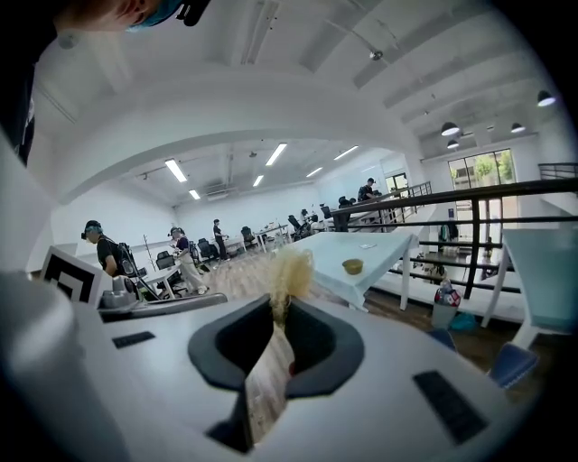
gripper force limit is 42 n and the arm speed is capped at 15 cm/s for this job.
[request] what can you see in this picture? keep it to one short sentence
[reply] there's a black gripper, a pale tuft, tables, a bowl, chairs, railings, ceiling lights and several people.
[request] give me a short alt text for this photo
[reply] fisheye view from a gripper in a big white workshop with people working in the background.
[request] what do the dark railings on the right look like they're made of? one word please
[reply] metal
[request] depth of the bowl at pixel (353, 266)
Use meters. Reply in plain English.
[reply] It's about 0.66m away.
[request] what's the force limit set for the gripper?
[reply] the gripper force limit is 42 n.
